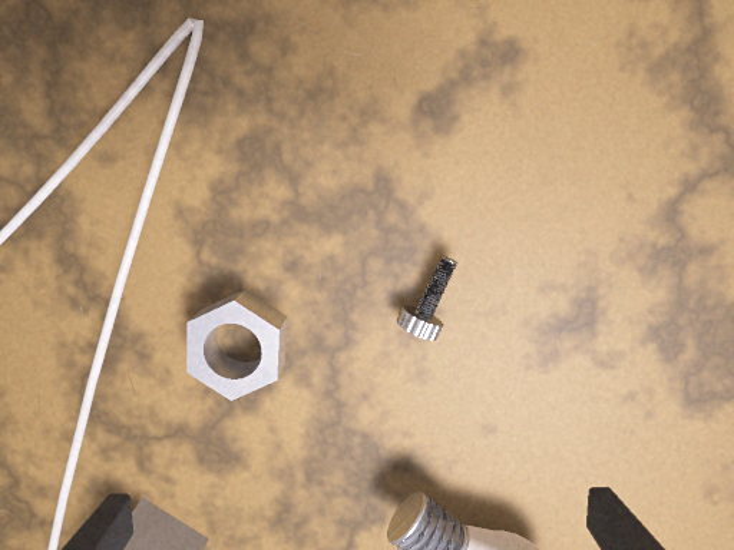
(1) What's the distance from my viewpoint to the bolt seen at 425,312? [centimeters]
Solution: around 25.4cm
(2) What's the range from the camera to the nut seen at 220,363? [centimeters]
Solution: around 26.4cm
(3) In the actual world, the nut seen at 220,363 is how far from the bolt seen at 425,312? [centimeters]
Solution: around 9.2cm
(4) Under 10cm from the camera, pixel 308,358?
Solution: no
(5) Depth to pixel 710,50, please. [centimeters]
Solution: around 23.9cm
